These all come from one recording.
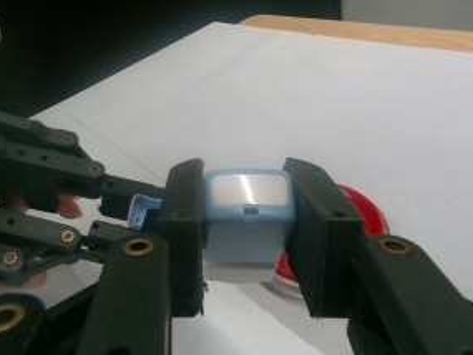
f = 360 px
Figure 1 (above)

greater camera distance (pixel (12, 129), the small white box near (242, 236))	pixel (12, 129)
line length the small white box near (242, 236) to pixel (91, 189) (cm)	10.8
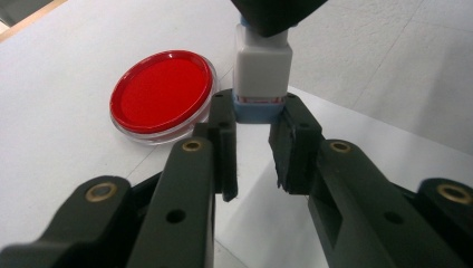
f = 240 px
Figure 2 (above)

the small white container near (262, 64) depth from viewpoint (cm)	6.9
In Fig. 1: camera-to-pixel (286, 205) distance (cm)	8.7
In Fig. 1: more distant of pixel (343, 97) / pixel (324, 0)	pixel (324, 0)
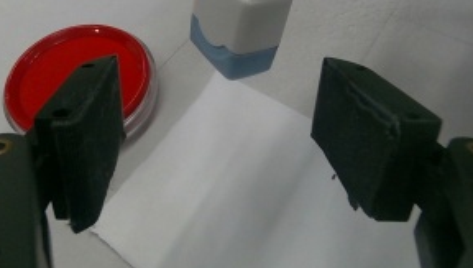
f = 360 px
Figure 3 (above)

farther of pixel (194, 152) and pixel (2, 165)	pixel (194, 152)
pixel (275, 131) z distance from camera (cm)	18.1
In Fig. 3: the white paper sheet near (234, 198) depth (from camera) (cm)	16.3
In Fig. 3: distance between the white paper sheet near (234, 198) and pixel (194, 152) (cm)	3.0
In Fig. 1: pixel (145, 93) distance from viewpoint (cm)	43.5
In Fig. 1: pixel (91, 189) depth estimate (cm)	17.1
